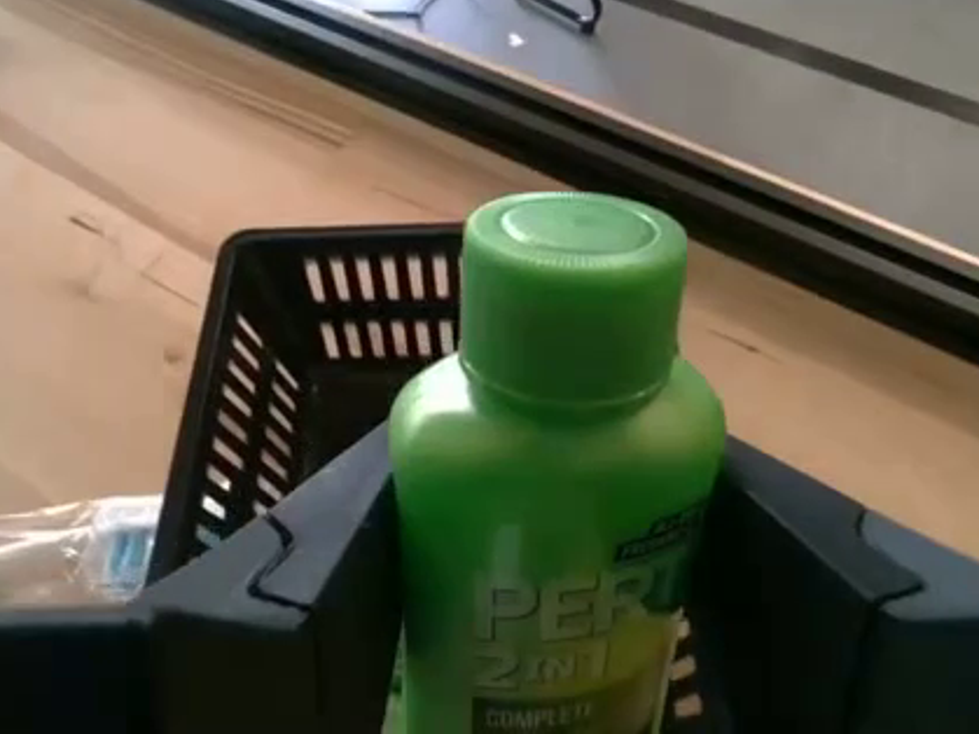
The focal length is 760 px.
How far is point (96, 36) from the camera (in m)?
0.337
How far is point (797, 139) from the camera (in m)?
1.495
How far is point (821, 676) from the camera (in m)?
0.066
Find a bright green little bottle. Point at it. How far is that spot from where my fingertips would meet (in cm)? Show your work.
Where the fingertips would meet: pixel (552, 441), depth ≈ 10.9 cm
Bright green little bottle: pixel (561, 442), depth ≈ 7.5 cm
Ahead = object depth - fingertip depth = 7.5 - 10.9 = -3.4 cm
Right of the fingertips ≈ -0.2 cm
Down from the fingertips ≈ -0.6 cm
Distance = √(ahead² + right² + down²) = √((-3.4)² + (-0.2)² + (-0.6)²) = 3.5 cm
